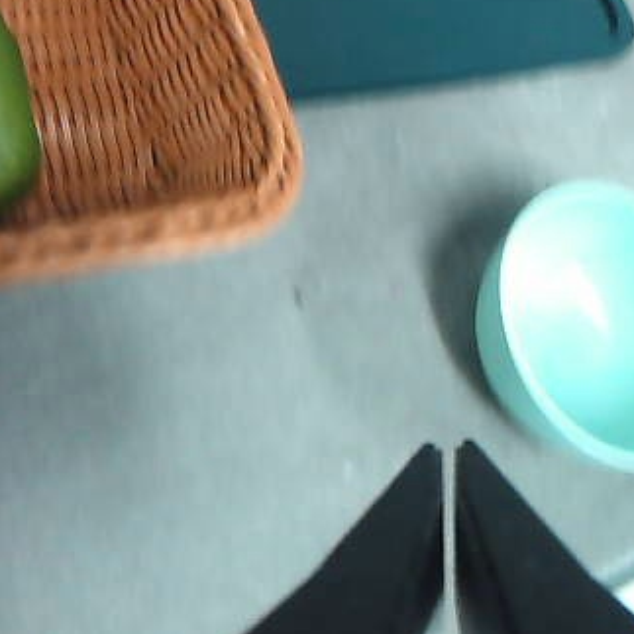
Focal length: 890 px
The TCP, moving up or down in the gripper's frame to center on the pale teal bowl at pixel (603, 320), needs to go 11.1 cm down.
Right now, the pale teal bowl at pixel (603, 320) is 31.8 cm from the gripper tips.
